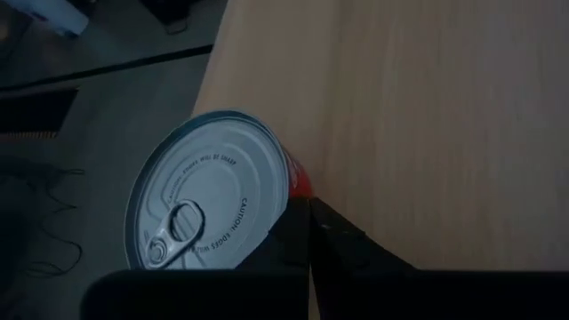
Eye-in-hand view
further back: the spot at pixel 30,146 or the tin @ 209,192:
the spot at pixel 30,146
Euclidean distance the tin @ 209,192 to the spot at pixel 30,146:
91.3 in
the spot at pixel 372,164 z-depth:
5.2 in
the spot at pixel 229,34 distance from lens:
8.6 in
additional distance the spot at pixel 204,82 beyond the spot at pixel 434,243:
4.0 in
